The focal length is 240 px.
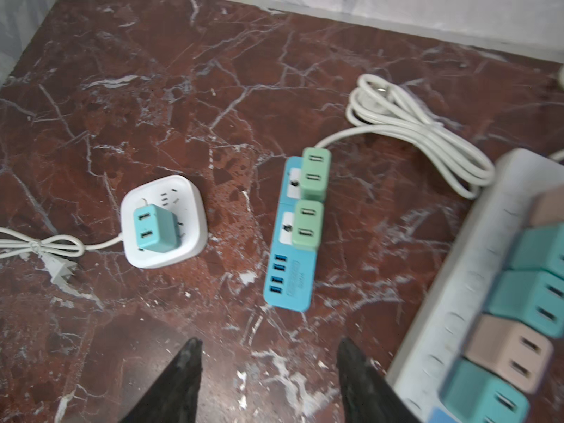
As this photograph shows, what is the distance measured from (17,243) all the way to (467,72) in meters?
0.65

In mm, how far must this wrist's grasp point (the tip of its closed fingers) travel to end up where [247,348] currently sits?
203

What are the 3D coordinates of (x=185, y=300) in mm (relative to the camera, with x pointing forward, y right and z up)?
(287, -120, -104)

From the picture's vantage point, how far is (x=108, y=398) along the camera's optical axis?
0.879 ft

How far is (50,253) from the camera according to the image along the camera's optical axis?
1.014ft

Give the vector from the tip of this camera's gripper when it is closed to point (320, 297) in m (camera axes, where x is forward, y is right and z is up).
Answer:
(0.183, 0.051, -0.041)

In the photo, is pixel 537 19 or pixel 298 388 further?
pixel 537 19

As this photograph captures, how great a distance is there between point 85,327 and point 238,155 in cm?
28.8

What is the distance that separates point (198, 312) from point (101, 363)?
135 mm

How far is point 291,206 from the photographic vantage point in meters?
0.27

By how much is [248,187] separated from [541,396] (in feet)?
1.17

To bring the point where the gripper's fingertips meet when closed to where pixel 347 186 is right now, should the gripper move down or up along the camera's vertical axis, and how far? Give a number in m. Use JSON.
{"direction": "up", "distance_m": 0.080}

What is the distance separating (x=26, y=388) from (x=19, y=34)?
620mm

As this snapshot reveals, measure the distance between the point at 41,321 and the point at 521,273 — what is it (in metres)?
0.53

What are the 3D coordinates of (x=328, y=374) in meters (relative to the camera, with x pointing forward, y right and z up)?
(0.258, 0.049, -0.163)

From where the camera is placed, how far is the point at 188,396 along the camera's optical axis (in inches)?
3.02

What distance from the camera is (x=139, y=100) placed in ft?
1.19

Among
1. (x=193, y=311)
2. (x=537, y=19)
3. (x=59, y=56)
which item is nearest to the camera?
(x=193, y=311)

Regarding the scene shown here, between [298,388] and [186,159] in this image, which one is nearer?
[298,388]

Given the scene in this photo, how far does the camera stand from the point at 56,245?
0.31 metres

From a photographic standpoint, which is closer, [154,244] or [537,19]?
[154,244]

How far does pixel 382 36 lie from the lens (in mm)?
350

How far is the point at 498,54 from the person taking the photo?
328 mm

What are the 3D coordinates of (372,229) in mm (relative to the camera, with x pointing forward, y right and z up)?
(289, 106, -20)

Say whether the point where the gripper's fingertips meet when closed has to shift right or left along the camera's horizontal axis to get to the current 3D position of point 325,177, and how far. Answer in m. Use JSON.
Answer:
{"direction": "right", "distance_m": 0.048}

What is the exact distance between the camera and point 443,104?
0.32m

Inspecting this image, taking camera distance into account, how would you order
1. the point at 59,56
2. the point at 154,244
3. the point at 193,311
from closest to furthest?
the point at 154,244 → the point at 193,311 → the point at 59,56
